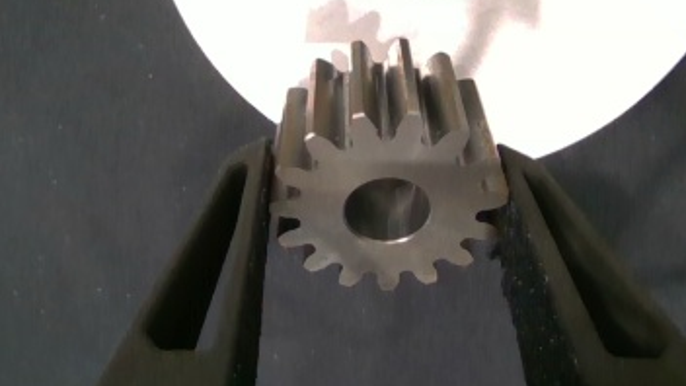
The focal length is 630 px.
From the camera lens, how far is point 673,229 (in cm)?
17.4

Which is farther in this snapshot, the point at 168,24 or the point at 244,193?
the point at 168,24

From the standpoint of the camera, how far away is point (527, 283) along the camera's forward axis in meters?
0.097

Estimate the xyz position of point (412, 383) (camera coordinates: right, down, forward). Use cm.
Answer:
(2.0, 5.7, 19.0)

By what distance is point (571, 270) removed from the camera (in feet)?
0.308

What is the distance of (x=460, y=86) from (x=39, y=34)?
0.353 ft

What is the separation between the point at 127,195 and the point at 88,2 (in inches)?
2.02

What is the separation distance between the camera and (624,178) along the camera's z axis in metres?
0.170

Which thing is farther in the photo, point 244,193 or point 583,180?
point 583,180

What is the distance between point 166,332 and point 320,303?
0.103m

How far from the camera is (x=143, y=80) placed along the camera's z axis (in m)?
0.161

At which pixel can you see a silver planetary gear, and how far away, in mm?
(384, 199), 123 mm

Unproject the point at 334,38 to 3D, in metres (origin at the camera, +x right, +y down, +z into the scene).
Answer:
(-0.002, -0.037, 0.151)

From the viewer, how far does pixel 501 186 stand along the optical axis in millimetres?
108

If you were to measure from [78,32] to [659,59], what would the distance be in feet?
0.472

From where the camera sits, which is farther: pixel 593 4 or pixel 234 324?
pixel 593 4

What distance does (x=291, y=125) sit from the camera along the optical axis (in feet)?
0.384

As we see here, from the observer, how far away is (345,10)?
149 millimetres
